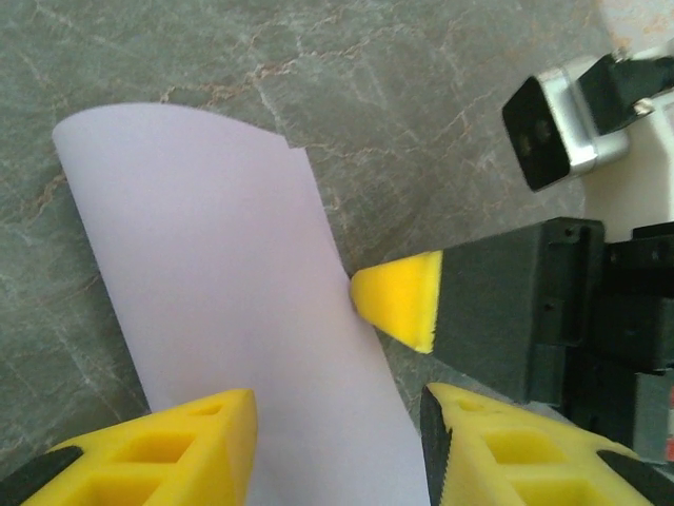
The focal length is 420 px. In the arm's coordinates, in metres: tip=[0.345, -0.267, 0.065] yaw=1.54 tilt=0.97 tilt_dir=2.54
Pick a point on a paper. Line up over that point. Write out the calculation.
Paper: pixel (200, 206)
Spot straight below the gripper: (241, 402)
Offset right in the image ≈ -0.022 m
Offset up in the image ≈ 0.058 m
Image right, in the arm's axes = (cos(yaw), sin(yaw)) = (cos(1.54), sin(1.54)) = (0.031, 1.000)
Image up, in the arm's axes = (-sin(yaw), cos(yaw)) = (-1.000, 0.031)
Move = offset right × image right + offset up × image up = -0.022 × (0.031, 1.000) + 0.058 × (-1.000, 0.031) = (-0.059, -0.020) m
Goal = tip + move = (0.345, -0.267) + (-0.059, -0.020) = (0.286, -0.287) m
Length of the move = √((-0.059)² + (-0.020)²) = 0.062 m
Lined up to begin with (within 0.02 m)? 0.062 ≥ 0.02, so no
